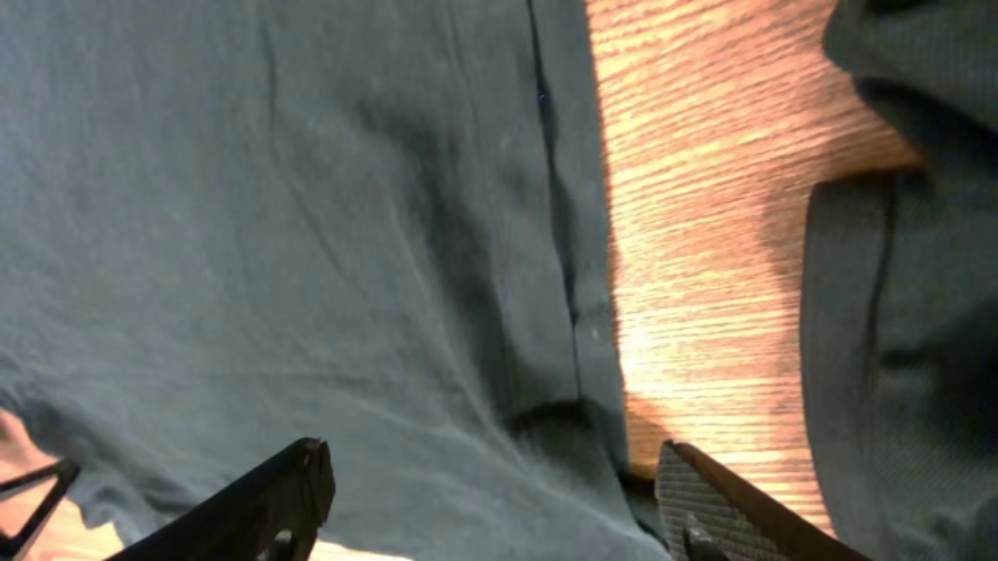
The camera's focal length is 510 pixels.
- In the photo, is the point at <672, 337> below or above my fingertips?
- Above
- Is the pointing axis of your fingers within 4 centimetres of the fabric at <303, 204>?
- No
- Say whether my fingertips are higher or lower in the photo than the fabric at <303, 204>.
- Lower
